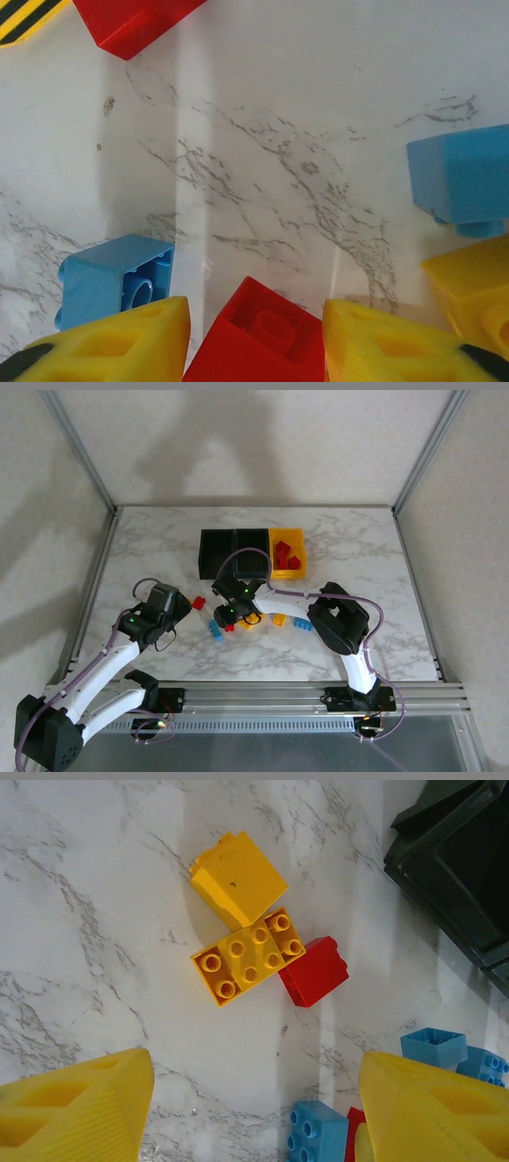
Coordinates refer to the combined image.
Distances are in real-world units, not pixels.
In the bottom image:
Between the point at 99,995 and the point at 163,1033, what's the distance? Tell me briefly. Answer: My estimate is 4.0 cm.
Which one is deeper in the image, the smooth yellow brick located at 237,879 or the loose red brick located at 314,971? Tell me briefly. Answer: The loose red brick, by depth.
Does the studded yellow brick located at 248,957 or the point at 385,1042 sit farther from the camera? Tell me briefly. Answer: It's the point at 385,1042.
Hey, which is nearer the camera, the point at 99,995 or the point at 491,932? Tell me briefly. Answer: The point at 99,995, I think.
